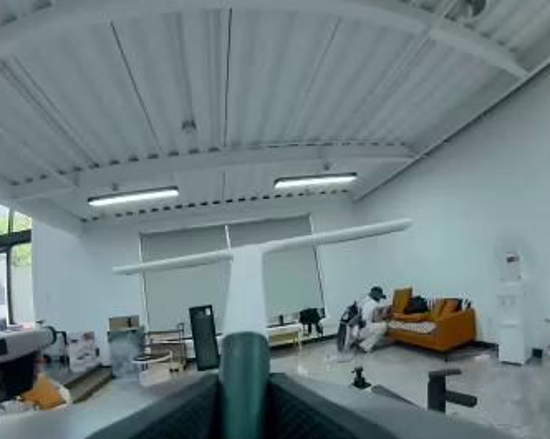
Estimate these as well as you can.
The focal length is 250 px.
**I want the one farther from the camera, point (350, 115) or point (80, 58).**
Point (350, 115) sits farther back.

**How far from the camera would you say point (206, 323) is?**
Estimated at 3.84m.

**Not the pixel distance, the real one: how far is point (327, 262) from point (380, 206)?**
That's roughly 1.56m.

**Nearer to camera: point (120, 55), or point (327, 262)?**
Point (120, 55) is closest.

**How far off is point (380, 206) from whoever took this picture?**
4.84m, roughly.

